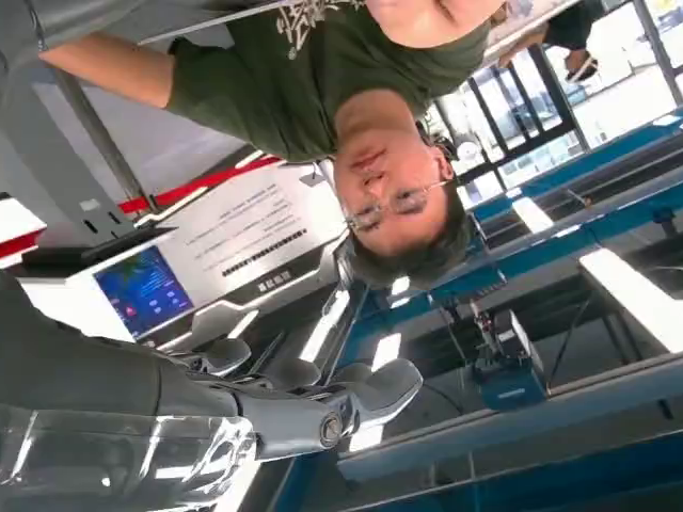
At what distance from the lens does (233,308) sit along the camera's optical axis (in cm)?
610.4

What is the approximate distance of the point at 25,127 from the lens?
121.9 cm

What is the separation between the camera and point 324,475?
2634 mm

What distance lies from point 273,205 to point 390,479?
4.457 metres

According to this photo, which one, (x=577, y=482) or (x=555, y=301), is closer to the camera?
(x=577, y=482)

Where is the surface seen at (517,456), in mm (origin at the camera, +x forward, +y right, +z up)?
(2238, 829, -952)

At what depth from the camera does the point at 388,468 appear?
7.969 ft

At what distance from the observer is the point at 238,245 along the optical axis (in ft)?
20.428

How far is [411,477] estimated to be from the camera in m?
2.402

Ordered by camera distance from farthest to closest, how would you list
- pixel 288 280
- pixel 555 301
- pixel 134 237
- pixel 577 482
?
pixel 288 280 > pixel 555 301 > pixel 577 482 > pixel 134 237

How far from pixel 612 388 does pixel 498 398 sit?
1.463 feet

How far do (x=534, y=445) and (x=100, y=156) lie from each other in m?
2.335

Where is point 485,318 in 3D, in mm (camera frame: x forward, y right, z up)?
(2113, 637, -280)

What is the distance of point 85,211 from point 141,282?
14.531ft

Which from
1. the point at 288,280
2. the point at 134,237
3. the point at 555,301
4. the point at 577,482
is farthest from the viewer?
the point at 288,280

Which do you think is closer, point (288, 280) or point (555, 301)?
point (555, 301)

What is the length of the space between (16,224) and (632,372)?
378.4 cm

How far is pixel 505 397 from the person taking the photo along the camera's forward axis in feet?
6.519

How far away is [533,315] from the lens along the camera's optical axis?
3051 millimetres

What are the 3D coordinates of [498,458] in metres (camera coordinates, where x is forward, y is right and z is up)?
(2.271, 0.756, -0.978)

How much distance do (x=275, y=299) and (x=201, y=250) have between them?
1219 mm

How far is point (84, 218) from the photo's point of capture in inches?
48.57
